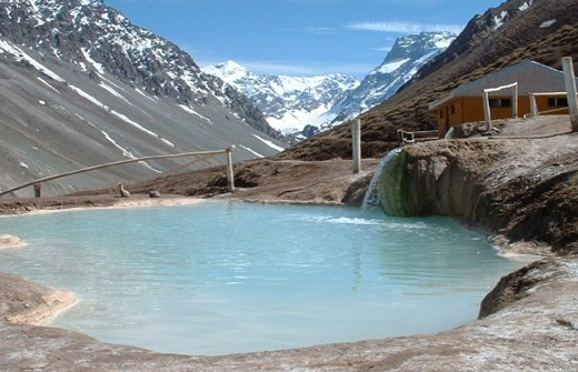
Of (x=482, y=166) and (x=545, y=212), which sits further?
(x=482, y=166)

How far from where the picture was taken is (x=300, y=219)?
2171 centimetres

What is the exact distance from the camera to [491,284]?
34.5 ft

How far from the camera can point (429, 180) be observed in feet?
67.7

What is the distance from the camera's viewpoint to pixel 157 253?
15.0 meters

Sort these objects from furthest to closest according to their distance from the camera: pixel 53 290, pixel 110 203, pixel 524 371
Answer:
1. pixel 110 203
2. pixel 53 290
3. pixel 524 371

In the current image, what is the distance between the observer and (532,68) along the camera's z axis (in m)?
36.4

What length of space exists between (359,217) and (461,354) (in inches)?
666

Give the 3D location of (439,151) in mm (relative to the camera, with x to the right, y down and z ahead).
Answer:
(3838, -878, 20320)

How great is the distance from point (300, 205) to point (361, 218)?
5.17m

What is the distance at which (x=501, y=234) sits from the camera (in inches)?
565

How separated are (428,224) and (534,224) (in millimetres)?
5435

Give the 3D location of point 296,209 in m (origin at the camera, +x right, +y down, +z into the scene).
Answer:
(0.23, 0.74, 25.34)

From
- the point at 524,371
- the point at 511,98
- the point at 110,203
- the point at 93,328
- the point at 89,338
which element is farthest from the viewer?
the point at 511,98

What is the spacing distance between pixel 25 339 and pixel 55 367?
0.92 metres

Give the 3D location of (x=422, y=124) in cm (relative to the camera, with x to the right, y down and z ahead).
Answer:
(1098, -501, 6533)

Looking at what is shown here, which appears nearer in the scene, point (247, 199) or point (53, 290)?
point (53, 290)

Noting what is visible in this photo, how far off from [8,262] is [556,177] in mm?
9984

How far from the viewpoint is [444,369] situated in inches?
188

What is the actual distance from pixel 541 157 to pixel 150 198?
1700 cm

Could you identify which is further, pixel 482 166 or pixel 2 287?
pixel 482 166

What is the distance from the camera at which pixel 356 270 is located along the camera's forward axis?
12.3m

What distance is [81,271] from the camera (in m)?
13.0
